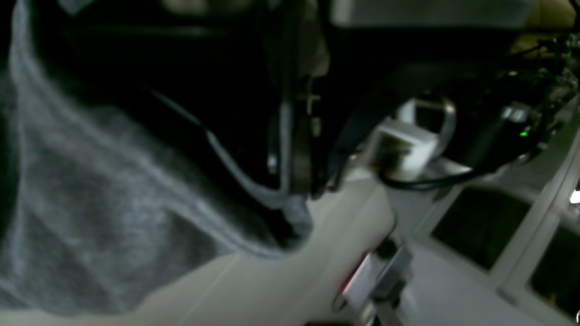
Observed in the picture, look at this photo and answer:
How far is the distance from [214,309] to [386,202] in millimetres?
451

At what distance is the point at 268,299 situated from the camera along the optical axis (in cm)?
42.5

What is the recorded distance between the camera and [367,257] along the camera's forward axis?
703 mm

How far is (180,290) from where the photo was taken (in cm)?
27.2

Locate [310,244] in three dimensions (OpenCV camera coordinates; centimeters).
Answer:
(3.6, 14.5, 43.4)

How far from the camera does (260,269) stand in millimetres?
363

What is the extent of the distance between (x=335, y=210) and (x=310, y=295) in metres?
0.24

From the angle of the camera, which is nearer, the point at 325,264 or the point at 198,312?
the point at 198,312

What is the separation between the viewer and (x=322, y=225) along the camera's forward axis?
434 millimetres

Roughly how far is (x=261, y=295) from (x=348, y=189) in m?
0.23

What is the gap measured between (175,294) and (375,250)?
0.61 metres

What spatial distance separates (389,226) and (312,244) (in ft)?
1.29

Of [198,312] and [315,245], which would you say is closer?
[198,312]

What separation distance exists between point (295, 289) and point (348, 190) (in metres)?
0.22

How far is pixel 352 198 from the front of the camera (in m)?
0.47

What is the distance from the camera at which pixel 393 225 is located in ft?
2.46

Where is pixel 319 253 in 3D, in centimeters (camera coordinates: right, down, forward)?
(5.7, 17.9, 48.0)

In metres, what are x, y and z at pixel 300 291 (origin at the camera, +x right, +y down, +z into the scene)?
(0.020, 0.262, 0.500)

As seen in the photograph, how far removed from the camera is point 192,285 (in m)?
0.28

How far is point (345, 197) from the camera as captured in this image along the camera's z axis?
1.455ft
